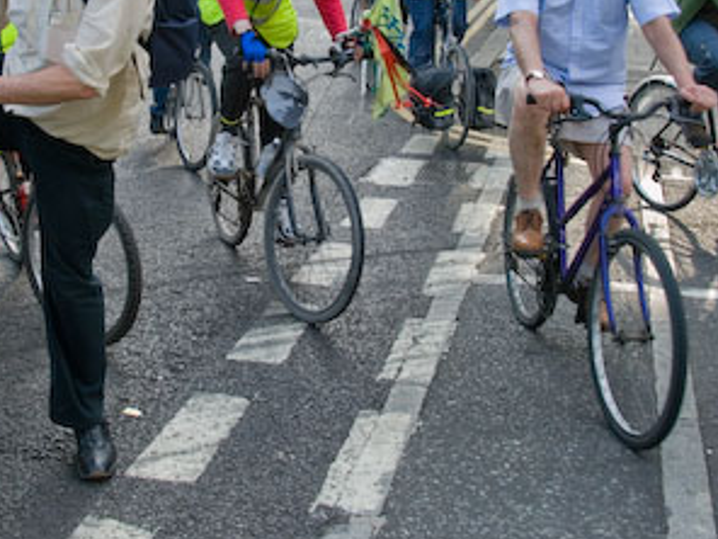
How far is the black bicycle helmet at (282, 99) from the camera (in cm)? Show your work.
Opposite edges: (284, 69), (284, 129)
Physical size ≈ 26.0 cm
Size in pixels = 129 - 69 = 60 px
Focal length ≈ 1170 px
Distance = focal length * physical size / size in pixels = 1170 * 26.0 / 60 = 507.0 cm
